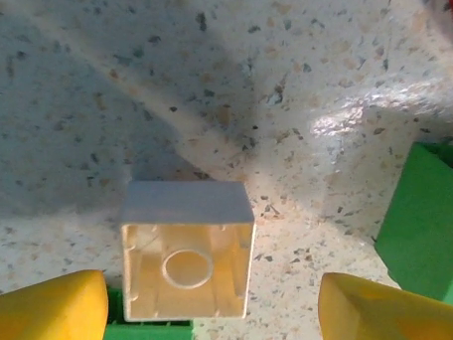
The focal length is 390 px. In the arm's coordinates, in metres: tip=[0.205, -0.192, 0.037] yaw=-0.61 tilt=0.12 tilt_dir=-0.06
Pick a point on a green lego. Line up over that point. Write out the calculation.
Green lego: pixel (450, 241)
Where the gripper would land: (209, 276)
Gap right in the picture: about 0.059 m
Gap up in the picture: about 0.010 m
Picture right, in the arm's axes = (cos(yaw), sin(yaw)) = (cos(-0.61), sin(-0.61)) = (0.820, -0.573)
Picture up, in the arm's axes = (-sin(yaw), cos(yaw)) = (0.573, 0.820)
Move = gap right * picture right + gap up * picture up = 0.059 * (0.820, -0.573) + 0.010 * (0.573, 0.820) = (0.054, -0.026) m
Goal = tip + move = (0.205, -0.192) + (0.054, -0.026) = (0.259, -0.218) m
Distance to move = sqrt(0.054^2 + (-0.026)^2) = 0.060 m
Lined up before the move (within 0.02 m)? 0.060 >= 0.02, so no
